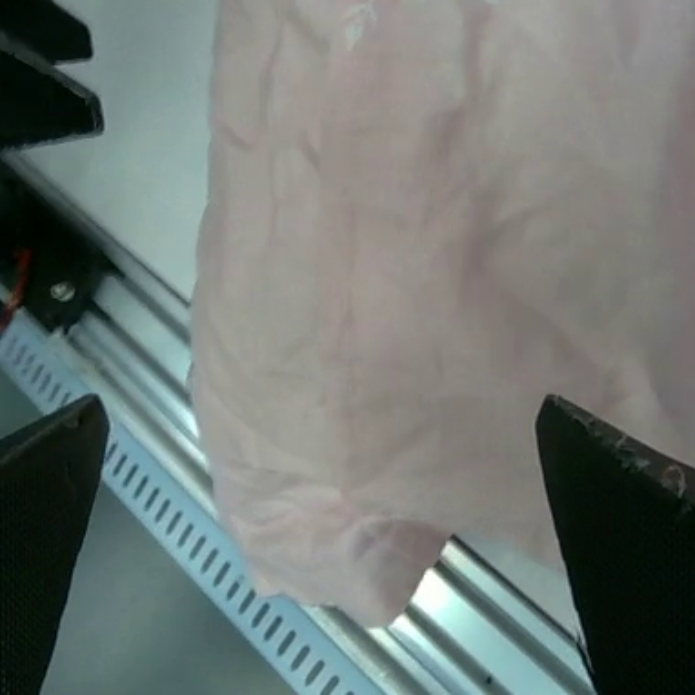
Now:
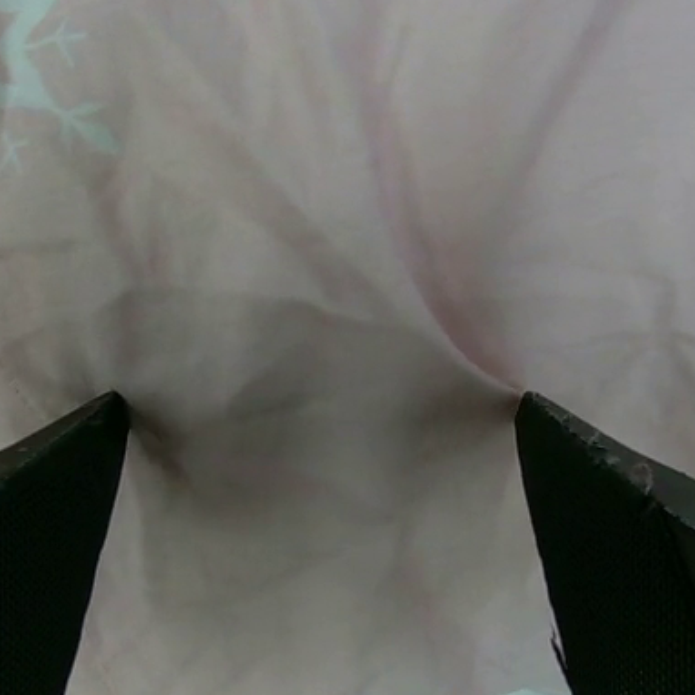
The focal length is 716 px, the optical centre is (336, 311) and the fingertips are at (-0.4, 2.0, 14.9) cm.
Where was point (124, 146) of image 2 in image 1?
out of view
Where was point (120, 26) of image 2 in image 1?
out of view
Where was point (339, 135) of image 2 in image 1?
[674, 11]
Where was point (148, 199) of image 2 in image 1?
[505, 41]
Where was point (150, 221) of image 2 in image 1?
[499, 58]
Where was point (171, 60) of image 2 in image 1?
out of view
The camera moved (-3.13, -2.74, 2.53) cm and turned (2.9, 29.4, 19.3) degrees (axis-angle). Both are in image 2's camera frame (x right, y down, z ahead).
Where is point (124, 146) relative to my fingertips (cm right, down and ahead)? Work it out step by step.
Match in image 1: out of view, so can't triangulate
Estimated depth ≈ 14.5 cm
Right of the camera = (x - centre x) * depth / focal length = (124 - 336) * 14.5 / 716 = -4.3 cm
Down from the camera = (y - centre y) * depth / focal length = (146 - 311) * 14.5 / 716 = -3.3 cm
From the fingertips = (right, down, depth) - fingertips = (-4.3, -3.3, 14.5) - (-0.4, 2.0, 14.9) = (-3.9, -5.3, -0.4) cm
Between the fingers? no
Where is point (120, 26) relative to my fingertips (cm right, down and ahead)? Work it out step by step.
Match in image 1: out of view, so can't triangulate
Estimated depth ≈ 14.2 cm
Right of the camera = (x - centre x) * depth / focal length = (120 - 336) * 14.2 / 716 = -4.3 cm
Down from the camera = (y - centre y) * depth / focal length = (26 - 311) * 14.2 / 716 = -5.7 cm
From the fingertips = (right, down, depth) - fingertips = (-4.3, -5.7, 14.2) - (-0.4, 2.0, 14.9) = (-3.9, -7.7, -0.7) cm
Between the fingers? no
